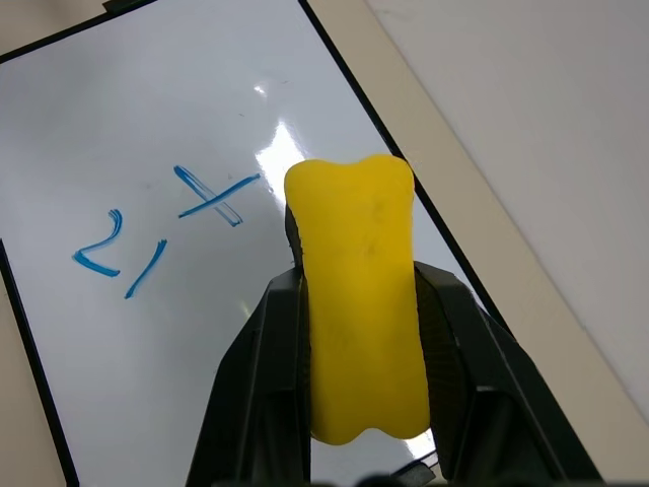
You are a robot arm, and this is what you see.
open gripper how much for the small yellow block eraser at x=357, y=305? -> about 2.4cm
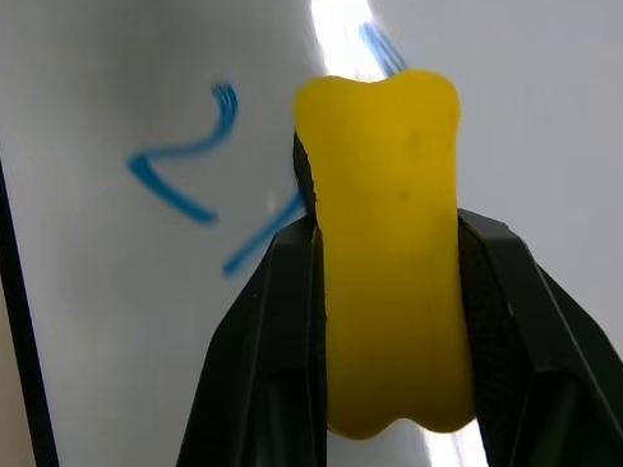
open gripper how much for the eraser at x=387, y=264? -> about 2.3cm
